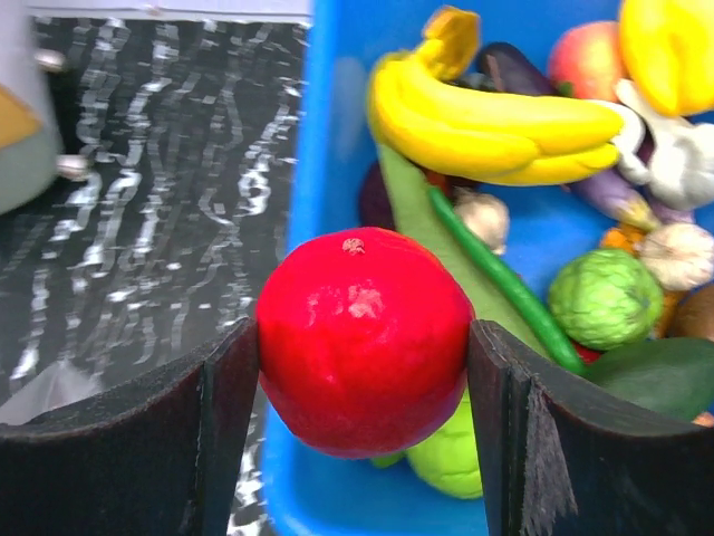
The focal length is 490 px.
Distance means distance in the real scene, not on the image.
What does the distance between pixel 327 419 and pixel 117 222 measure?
1.316ft

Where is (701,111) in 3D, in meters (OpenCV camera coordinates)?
(0.226, -0.103, 0.300)

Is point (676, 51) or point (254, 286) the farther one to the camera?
point (254, 286)

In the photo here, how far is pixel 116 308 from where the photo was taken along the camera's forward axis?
44.1 centimetres

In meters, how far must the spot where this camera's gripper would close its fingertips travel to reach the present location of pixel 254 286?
0.288

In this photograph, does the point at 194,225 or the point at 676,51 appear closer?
the point at 676,51

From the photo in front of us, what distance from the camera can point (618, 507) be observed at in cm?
5.7

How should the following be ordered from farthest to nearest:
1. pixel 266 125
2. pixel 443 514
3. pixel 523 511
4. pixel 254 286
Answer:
pixel 266 125 > pixel 254 286 > pixel 443 514 > pixel 523 511

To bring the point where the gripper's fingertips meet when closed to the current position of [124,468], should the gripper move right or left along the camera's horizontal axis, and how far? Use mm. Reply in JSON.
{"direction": "left", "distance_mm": 35}

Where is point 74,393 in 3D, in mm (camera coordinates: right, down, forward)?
(-242, 108, 429)

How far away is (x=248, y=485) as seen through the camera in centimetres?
38.5

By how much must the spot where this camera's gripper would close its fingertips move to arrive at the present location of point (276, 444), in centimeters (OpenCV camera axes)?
(-4.6, 7.7, 11.4)

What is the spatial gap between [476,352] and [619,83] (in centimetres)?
29.2

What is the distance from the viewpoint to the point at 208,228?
1.457 feet

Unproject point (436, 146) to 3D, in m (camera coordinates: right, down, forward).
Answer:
(0.051, -0.077, 0.305)

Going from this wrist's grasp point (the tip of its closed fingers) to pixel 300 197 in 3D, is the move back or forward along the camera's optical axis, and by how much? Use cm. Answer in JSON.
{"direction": "forward", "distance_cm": 14.8}

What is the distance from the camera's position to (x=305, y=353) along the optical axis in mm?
131

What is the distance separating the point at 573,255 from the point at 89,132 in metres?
0.467

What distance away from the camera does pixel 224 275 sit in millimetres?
430

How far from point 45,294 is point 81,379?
8.9 centimetres

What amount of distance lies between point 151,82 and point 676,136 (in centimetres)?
47.0

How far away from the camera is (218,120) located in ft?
1.540

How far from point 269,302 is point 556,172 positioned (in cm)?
23.7

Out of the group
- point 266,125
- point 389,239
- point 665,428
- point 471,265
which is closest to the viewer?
point 665,428

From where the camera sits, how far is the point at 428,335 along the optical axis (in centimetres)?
13.1

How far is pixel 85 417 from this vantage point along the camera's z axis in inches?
2.98

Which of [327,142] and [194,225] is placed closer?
[327,142]
